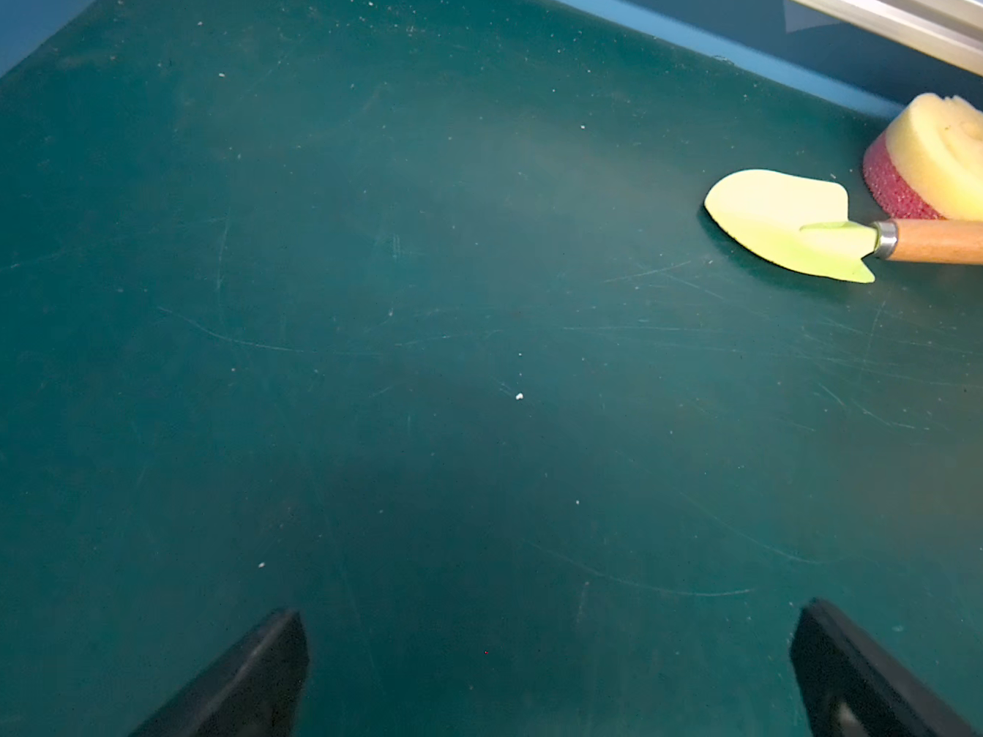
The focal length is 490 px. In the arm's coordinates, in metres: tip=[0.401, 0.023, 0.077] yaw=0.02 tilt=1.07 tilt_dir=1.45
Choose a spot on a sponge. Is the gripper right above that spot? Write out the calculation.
Sponge: at (946, 165)
Where the gripper would land: (493, 640)
Offset right in the picture ≈ 0.240 m
Offset up in the picture ≈ 0.220 m
Picture right, in the arm's axes = (cos(yaw), sin(yaw)) = (cos(0.02), sin(0.02)) = (1.000, 0.020)
Picture up, in the arm's axes = (-sin(yaw), cos(yaw)) = (-0.020, 1.000)
Move = offset right × picture right + offset up × picture up = 0.240 × (1.000, 0.020) + 0.220 × (-0.020, 1.000) = (0.236, 0.225) m
Goal = tip + move = (0.401, 0.023) + (0.236, 0.225) = (0.637, 0.248) m
Distance to move = √(0.236² + 0.225²) = 0.326 m
Lined up (within 0.02 m)? 0.326 ≥ 0.02, so no
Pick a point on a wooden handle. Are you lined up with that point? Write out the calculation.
Wooden handle: at (941, 241)
Where the gripper would land: (493, 640)
Offset right in the picture ≈ 0.236 m
Offset up in the picture ≈ 0.180 m
Picture right, in the arm's axes = (cos(yaw), sin(yaw)) = (cos(0.02), sin(0.02)) = (1.000, 0.020)
Picture up, in the arm's axes = (-sin(yaw), cos(yaw)) = (-0.020, 1.000)
Move = offset right × picture right + offset up × picture up = 0.236 × (1.000, 0.020) + 0.180 × (-0.020, 1.000) = (0.232, 0.185) m
Goal = tip + move = (0.401, 0.023) + (0.232, 0.185) = (0.633, 0.208) m
Distance to move = √(0.232² + 0.185²) = 0.297 m
Lined up (within 0.02 m)? 0.297 ≥ 0.02, so no
